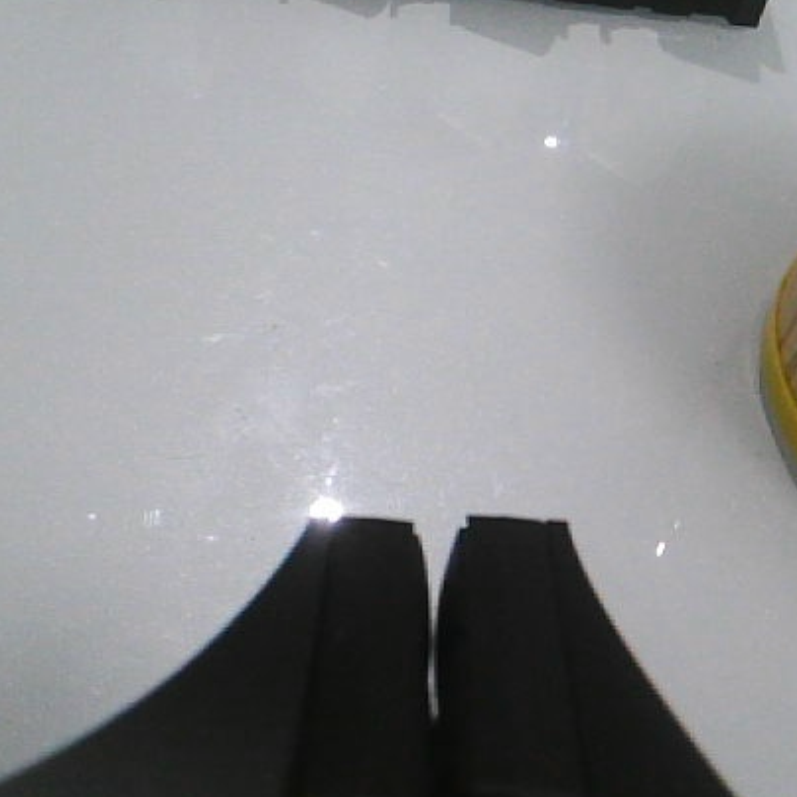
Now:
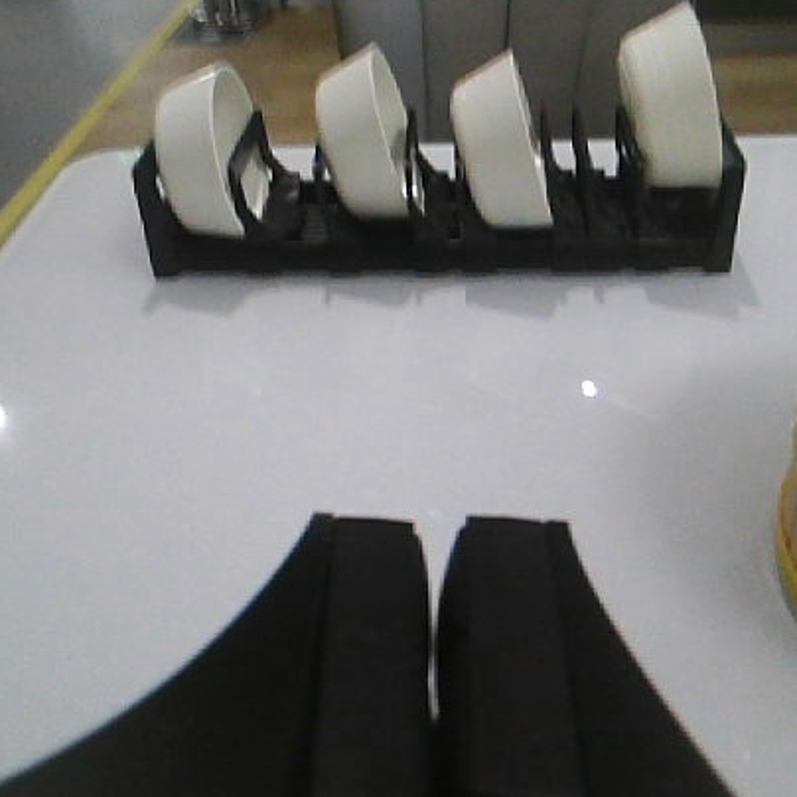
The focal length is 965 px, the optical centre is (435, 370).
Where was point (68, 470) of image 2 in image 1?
out of view
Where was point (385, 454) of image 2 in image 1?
[340, 191]
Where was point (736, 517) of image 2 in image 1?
[724, 309]
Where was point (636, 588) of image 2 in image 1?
[605, 375]
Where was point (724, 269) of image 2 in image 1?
[752, 23]
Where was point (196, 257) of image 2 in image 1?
out of view
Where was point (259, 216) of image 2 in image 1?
out of view
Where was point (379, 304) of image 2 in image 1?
[348, 11]
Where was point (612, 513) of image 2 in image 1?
[589, 290]
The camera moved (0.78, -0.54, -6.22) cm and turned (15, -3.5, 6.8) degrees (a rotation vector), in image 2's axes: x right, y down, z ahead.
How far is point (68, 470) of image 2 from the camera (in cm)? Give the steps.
In image 1: out of view, so can't triangulate
Depth by eye ≈ 52.1 cm
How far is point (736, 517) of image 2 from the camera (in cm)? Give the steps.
In image 1: (724, 309)
Lens distortion: small
Corrected for the turn = (724, 309) rotated by (-15, 3.5, -6.8) degrees = (800, 526)
Disparity in x = 800 - 736 = 64 px
Pixels from centre = 800 - 435 = 365 px
Depth = (focal length × move right - pixels from centre × move ahead) / disparity = (965 × 0.78 - 365 × (-6.22)) / 64 = (752.7 - (-2270.3)) / 64 = 3023 / 64 = 47.2 cm
